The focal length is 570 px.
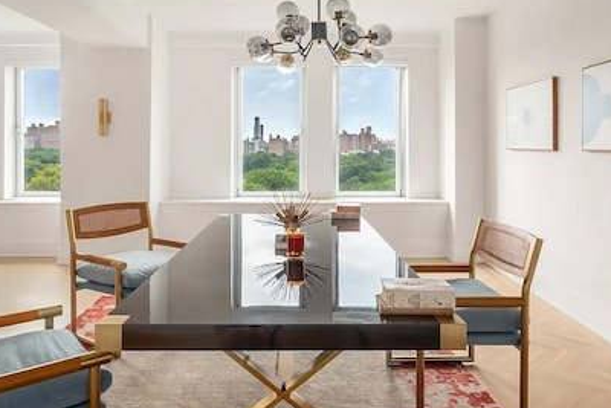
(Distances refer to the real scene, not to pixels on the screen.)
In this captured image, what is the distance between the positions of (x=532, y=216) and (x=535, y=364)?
1940mm

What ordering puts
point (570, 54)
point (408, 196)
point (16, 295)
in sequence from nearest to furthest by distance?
point (570, 54) < point (16, 295) < point (408, 196)

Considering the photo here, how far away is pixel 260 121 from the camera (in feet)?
23.1

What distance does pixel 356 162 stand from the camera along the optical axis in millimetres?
7064

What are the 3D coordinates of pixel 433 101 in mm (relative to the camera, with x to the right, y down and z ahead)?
(1541, -1238, 6873)

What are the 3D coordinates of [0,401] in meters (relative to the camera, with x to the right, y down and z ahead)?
(-0.89, 0.57, 1.70)

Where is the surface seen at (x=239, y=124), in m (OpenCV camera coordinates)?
(-0.81, -0.98, 7.03)

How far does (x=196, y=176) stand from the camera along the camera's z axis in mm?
6926

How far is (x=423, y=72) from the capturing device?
6839 millimetres

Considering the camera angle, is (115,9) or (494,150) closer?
(115,9)

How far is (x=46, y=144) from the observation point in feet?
23.3

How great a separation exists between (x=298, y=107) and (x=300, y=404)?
17.1 feet

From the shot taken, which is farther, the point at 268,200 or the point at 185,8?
the point at 268,200

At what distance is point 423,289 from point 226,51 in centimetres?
579

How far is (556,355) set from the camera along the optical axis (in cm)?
344

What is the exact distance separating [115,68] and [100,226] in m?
2.77

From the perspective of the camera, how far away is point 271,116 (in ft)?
23.1

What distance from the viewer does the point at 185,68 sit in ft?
22.4

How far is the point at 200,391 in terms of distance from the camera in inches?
113

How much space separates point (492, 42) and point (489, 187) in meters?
1.50

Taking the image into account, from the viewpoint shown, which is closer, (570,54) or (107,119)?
(570,54)

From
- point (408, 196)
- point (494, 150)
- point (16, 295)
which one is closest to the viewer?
point (16, 295)

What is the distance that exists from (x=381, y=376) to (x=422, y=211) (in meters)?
3.74
